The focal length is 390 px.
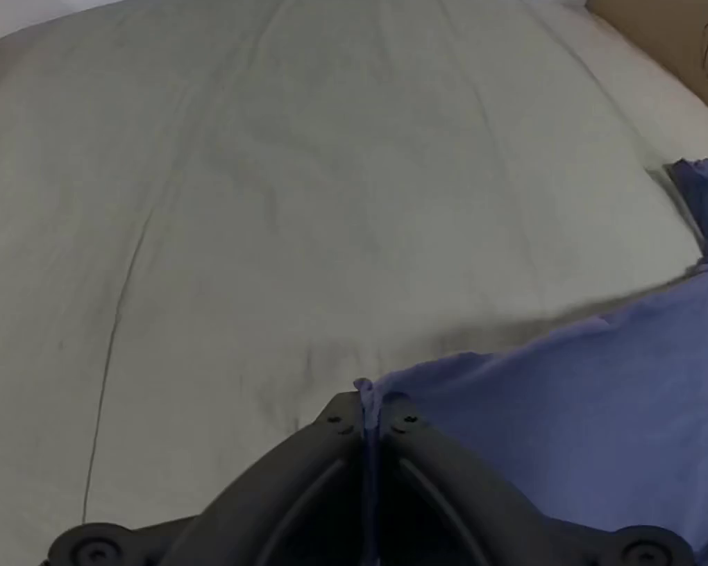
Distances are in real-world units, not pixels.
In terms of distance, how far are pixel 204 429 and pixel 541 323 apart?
20.7cm

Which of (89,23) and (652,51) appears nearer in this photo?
(89,23)

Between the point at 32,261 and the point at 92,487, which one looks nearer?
the point at 92,487

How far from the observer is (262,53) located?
413mm

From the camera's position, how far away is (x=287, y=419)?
198 mm

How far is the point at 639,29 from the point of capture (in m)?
0.62

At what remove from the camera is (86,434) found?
0.18m

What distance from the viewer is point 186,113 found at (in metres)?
0.34

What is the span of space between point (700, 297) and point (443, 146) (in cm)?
26.3

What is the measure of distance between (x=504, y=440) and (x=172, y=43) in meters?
0.57

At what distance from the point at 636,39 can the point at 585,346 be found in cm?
89.5

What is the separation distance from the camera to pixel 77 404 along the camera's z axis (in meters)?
0.19

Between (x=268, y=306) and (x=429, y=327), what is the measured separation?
9.6cm

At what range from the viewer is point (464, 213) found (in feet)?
0.93

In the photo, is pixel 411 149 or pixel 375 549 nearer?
pixel 375 549

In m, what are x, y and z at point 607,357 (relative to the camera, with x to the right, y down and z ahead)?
(0.156, 0.052, 0.212)

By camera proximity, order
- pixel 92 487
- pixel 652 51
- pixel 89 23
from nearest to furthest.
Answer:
pixel 92 487 < pixel 89 23 < pixel 652 51

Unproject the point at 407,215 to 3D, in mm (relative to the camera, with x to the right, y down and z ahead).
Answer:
(38, -48, 278)

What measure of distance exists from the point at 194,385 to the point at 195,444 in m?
0.03

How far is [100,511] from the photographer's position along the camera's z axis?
0.16m

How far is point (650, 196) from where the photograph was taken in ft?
1.02

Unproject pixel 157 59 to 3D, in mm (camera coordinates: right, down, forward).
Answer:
(-255, -275, 406)

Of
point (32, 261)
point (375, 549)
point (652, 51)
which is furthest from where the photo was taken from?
point (652, 51)
